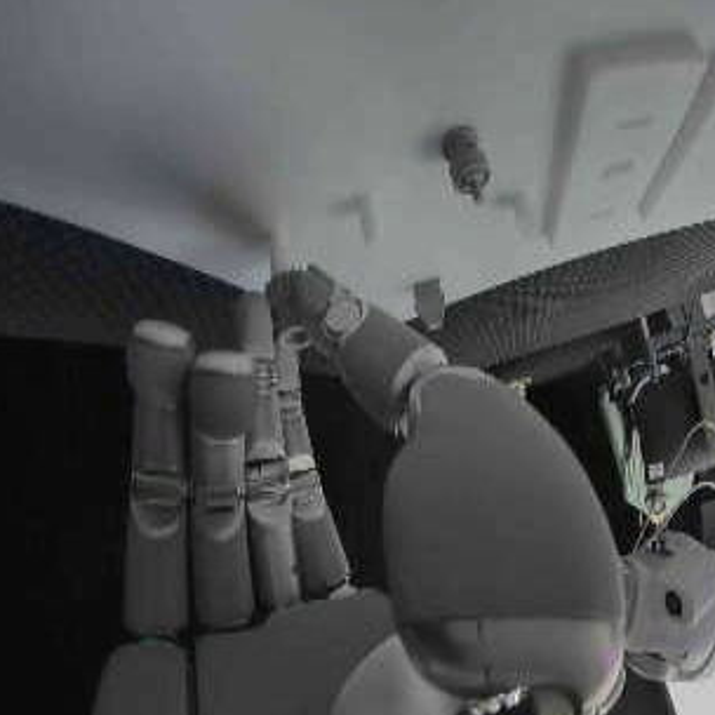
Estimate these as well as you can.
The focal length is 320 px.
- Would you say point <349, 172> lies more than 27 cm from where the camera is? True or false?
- false
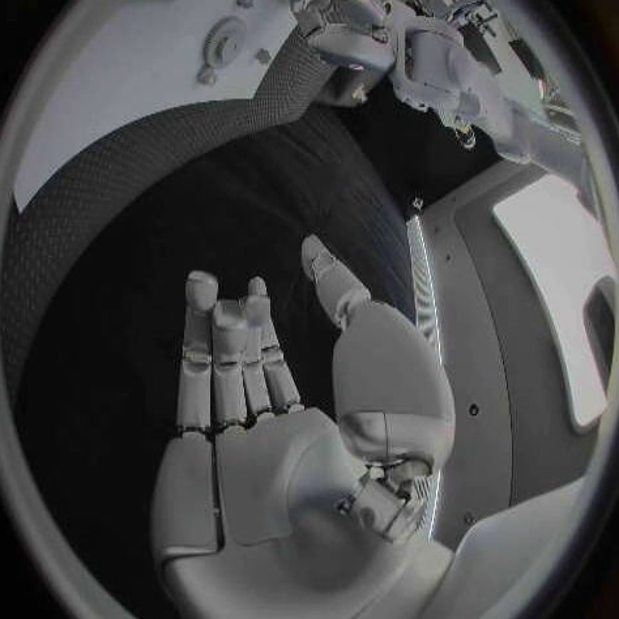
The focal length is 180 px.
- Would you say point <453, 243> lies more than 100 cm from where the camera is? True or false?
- true
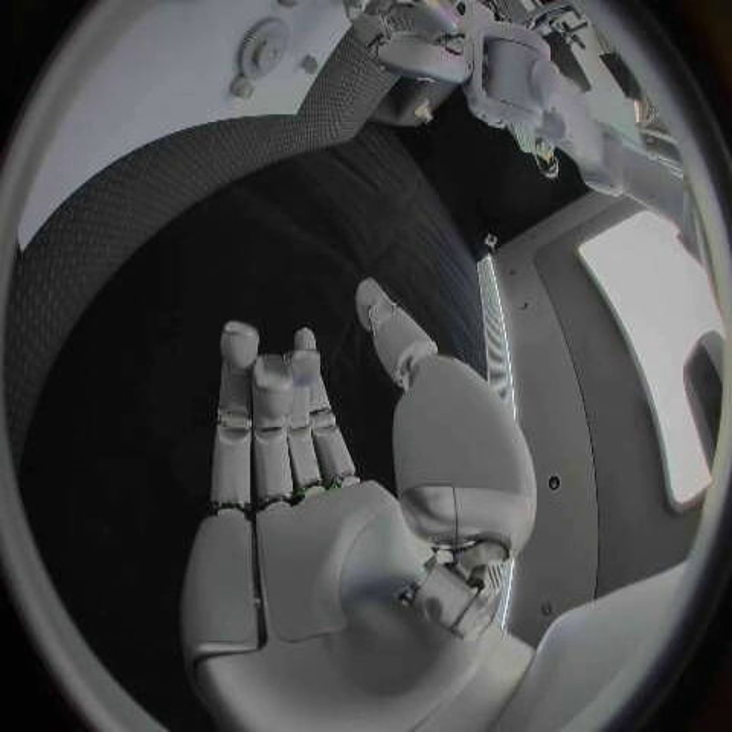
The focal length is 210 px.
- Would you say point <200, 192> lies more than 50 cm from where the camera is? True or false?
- false
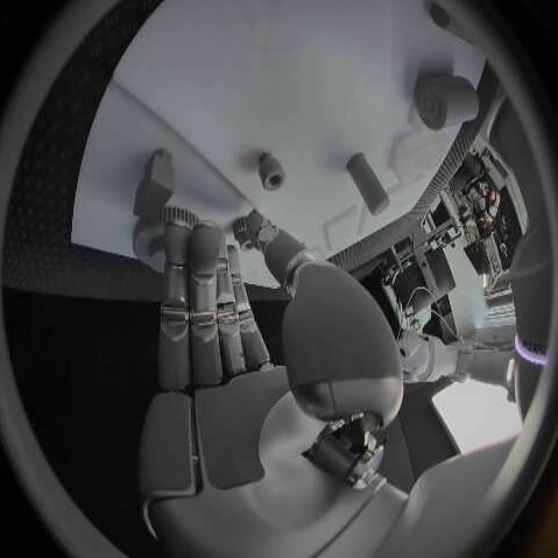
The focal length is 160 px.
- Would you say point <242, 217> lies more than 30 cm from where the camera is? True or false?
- false
